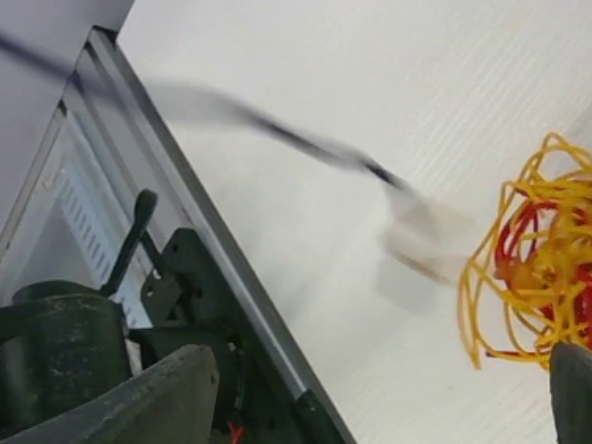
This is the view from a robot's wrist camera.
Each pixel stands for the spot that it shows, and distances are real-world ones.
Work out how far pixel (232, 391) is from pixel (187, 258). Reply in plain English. Looks like 0.099 m.
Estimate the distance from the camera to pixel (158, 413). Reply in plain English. Roughly 0.113 m.
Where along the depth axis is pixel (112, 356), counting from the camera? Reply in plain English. About 0.330 m.
